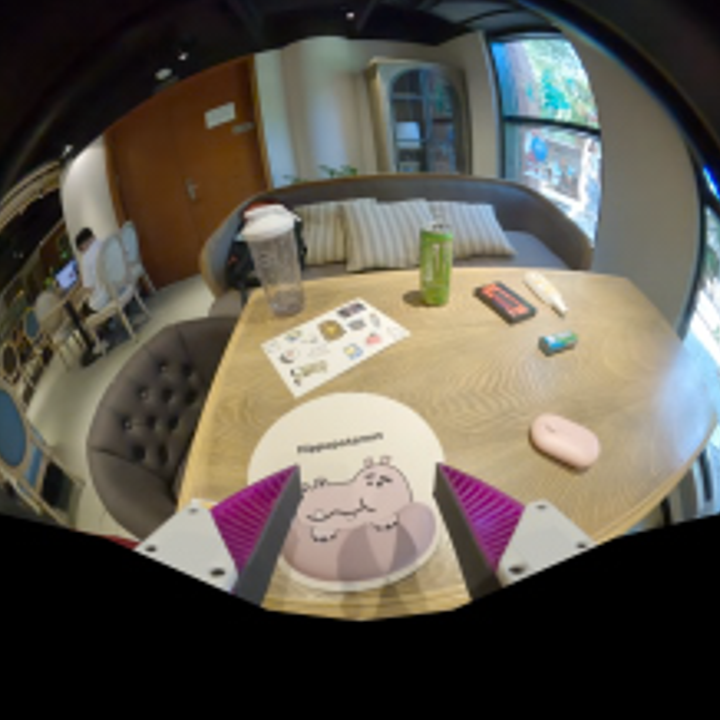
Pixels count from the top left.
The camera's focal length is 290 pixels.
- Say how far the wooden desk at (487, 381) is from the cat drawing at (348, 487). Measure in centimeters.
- Approximately 23.9 cm
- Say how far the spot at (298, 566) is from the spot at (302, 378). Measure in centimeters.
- Approximately 26.9 cm
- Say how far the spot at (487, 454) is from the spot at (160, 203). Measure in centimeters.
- Approximately 348.4 cm
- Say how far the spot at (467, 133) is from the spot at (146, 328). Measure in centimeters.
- Approximately 342.5 cm
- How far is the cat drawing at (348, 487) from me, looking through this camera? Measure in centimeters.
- Approximately 29.4 cm
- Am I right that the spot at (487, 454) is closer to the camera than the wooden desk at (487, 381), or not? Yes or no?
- Yes
